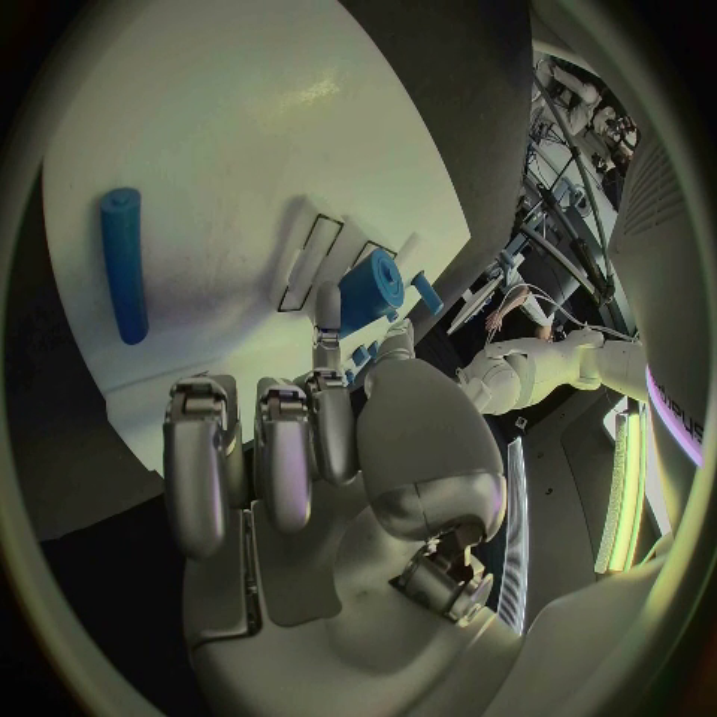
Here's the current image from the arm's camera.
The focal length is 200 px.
Question: Looking at this photo, what's the depth of the point at (405, 238)?
(A) 34.3 centimetres
(B) 16.5 centimetres
(C) 71.2 centimetres
(D) 7.9 centimetres
Answer: (B)

Question: How far off is the point at (250, 327) from whoever took this picture?
(A) 6.9 centimetres
(B) 23.9 centimetres
(C) 12.9 centimetres
(D) 3.7 centimetres
Answer: (C)

Question: Between the point at (292, 266) and the point at (345, 174), what's the distance?
(A) 1.3 centimetres
(B) 3.1 centimetres
(C) 2.0 centimetres
(D) 5.0 centimetres
Answer: (D)

Question: Which is nearer to us in this shot, the point at (501, 359) or the point at (292, 266)?
(A) the point at (501, 359)
(B) the point at (292, 266)
Answer: (B)

Question: How much distance separates the camera from the point at (436, 166)?
(A) 3.1 centimetres
(B) 11.8 centimetres
(C) 4.8 centimetres
(D) 7.5 centimetres
Answer: (B)

